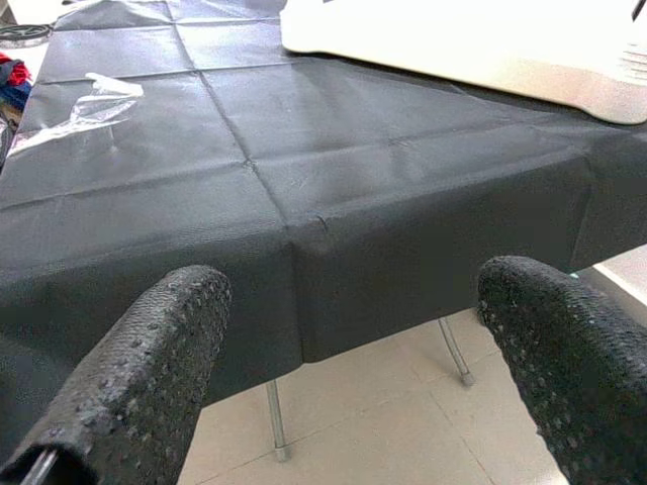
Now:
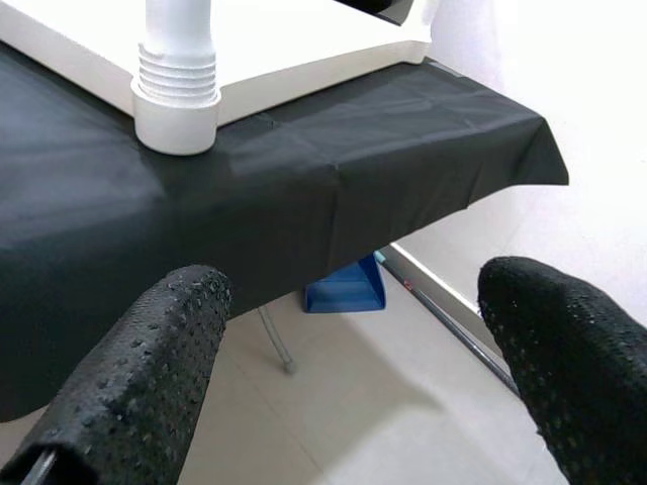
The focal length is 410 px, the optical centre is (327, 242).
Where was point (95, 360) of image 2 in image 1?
on the gripper
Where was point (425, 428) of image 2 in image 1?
hidden
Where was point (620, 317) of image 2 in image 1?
on the gripper
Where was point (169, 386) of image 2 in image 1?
on the gripper
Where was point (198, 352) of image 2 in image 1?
on the gripper
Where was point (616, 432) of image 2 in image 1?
on the gripper
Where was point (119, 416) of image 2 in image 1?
on the gripper
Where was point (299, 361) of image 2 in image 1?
[476, 374]
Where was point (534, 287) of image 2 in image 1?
on the gripper
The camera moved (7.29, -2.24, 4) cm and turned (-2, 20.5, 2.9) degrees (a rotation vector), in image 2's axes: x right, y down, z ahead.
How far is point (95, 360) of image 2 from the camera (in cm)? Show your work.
Match in image 1: it moves with the camera, so can't triangulate
Depth ≈ 6.2 cm
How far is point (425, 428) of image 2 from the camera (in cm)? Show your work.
Match in image 1: hidden, so can't triangulate
Depth ≈ 94.8 cm
